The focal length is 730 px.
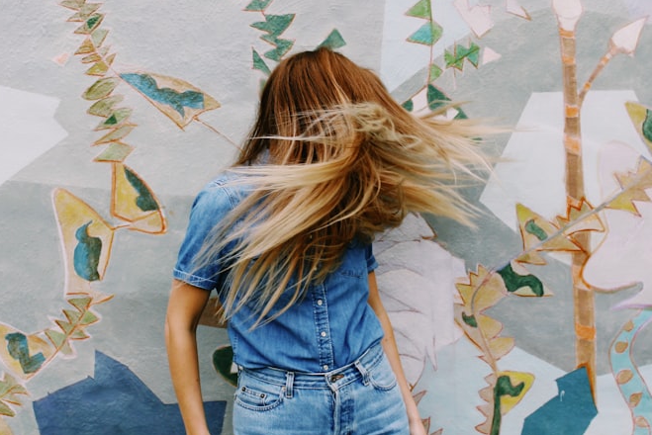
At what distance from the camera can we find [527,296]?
2.31 m

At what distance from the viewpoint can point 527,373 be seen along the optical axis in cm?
233

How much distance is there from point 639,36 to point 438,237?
2.85ft

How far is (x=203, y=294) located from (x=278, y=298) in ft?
0.66

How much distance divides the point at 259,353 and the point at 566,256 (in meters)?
1.08

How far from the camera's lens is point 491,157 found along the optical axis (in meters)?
2.25

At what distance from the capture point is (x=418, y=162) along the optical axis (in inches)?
72.0

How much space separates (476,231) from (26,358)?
1418mm

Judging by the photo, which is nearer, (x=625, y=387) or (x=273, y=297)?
(x=273, y=297)

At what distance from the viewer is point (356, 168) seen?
1665 millimetres

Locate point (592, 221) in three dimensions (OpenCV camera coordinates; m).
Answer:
(0.82, 0.01, 2.29)

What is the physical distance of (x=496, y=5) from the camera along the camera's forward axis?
2216 millimetres

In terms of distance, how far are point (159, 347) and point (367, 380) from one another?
2.54 ft

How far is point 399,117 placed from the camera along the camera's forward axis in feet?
5.99

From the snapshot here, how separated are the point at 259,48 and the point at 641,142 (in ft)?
3.96

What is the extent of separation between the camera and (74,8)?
2140 millimetres

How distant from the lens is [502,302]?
231 centimetres

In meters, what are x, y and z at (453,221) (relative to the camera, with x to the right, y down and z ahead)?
(0.39, 0.01, 2.28)

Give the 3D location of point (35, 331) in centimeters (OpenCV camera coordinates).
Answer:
(-88, 34, 220)

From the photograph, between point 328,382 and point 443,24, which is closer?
point 328,382
